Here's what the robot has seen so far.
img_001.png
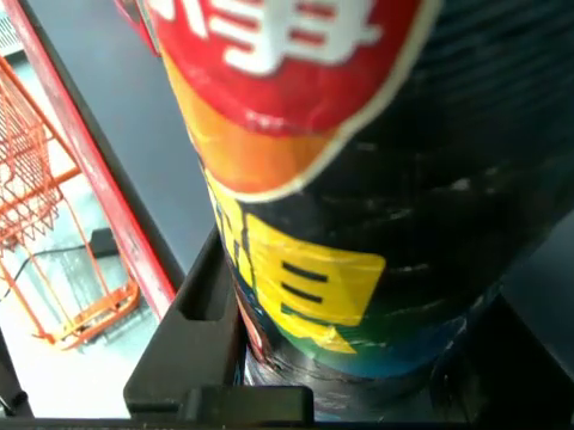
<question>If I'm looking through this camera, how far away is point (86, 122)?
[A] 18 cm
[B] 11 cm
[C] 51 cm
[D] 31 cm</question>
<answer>D</answer>
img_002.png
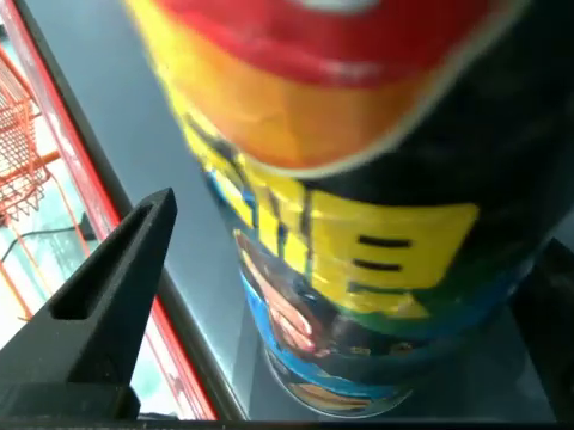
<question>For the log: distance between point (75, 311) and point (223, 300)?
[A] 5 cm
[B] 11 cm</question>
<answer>B</answer>
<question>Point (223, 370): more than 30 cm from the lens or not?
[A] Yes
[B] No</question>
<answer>B</answer>
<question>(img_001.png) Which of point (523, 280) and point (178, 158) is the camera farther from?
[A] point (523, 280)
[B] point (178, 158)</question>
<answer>B</answer>
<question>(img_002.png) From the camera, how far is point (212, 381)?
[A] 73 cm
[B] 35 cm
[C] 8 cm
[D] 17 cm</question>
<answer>D</answer>
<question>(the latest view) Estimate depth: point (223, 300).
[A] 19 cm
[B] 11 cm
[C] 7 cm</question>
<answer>A</answer>
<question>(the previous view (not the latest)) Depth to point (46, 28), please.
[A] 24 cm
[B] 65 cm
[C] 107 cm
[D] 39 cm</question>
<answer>D</answer>
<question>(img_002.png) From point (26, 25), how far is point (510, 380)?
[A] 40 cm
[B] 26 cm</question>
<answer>A</answer>
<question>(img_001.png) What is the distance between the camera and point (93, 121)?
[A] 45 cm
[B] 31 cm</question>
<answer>B</answer>
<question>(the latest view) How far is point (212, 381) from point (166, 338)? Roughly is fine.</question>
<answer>3 cm.</answer>
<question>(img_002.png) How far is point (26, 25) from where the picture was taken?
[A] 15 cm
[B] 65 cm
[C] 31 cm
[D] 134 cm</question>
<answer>C</answer>
